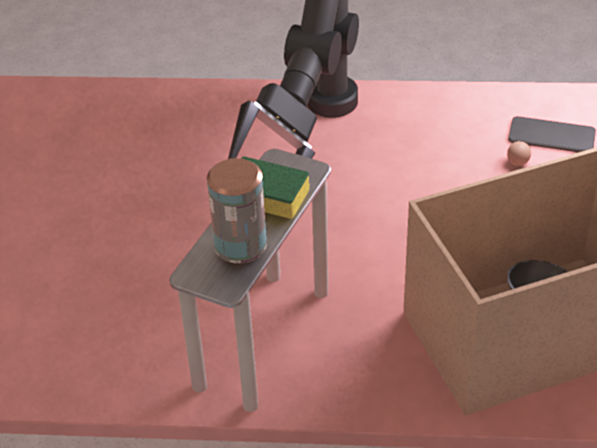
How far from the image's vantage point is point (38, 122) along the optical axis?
203.0cm

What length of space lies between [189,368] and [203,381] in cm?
3.1

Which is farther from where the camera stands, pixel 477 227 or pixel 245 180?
pixel 477 227

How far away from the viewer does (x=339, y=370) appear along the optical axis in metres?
1.609

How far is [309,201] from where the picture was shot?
4.989 feet

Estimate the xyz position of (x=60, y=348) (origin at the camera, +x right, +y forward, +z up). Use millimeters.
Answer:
(-340, 1652, -178)

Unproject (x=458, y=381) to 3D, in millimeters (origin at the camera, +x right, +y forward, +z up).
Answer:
(212, 1535, -209)

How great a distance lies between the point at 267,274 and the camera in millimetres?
1730

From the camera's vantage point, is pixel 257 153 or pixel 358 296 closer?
pixel 358 296

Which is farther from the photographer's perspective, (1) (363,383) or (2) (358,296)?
(2) (358,296)

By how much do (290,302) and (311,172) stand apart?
0.772ft

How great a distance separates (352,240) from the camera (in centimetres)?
179.4

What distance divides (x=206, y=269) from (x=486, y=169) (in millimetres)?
650

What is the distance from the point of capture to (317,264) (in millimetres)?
1661

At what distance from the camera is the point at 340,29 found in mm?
1901

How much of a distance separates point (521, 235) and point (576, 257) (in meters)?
0.130

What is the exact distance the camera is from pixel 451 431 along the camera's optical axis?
1.528 meters
